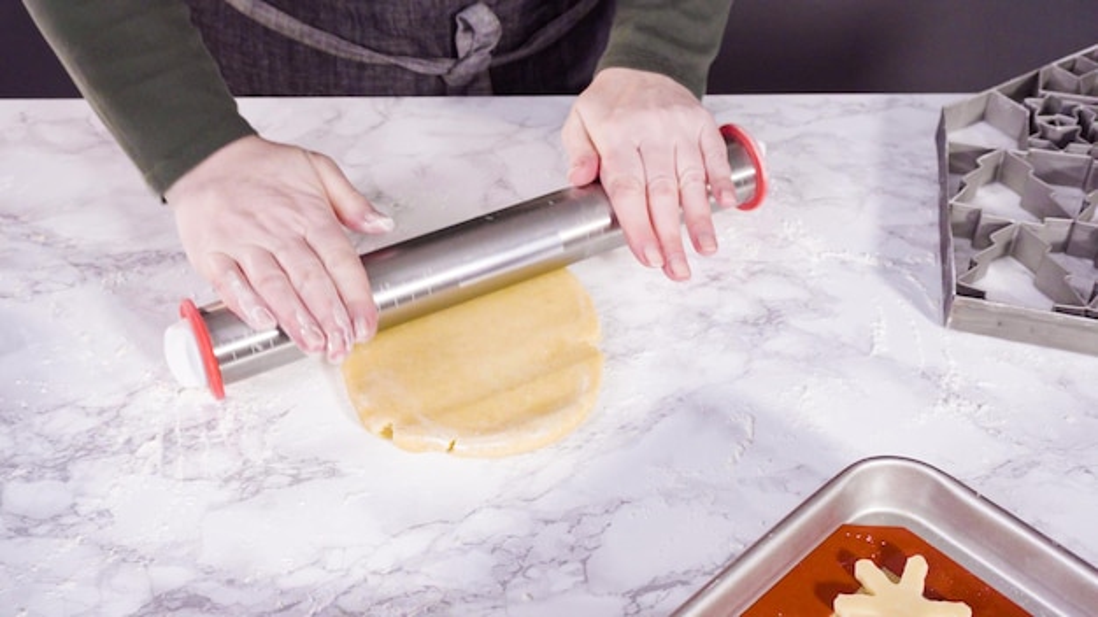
What's the camera's distance to the stainless steel rolling pin at x=439, y=272? In inches, please. Answer: That's 44.0 in.
what depth is the sugar cookie dough at x=483, y=372 at
In inches, please. Answer: Around 43.8 in.
Which is bigger, really: the stainless steel rolling pin at x=439, y=272 or the sugar cookie dough at x=483, y=372? Answer: Larger one: the stainless steel rolling pin.
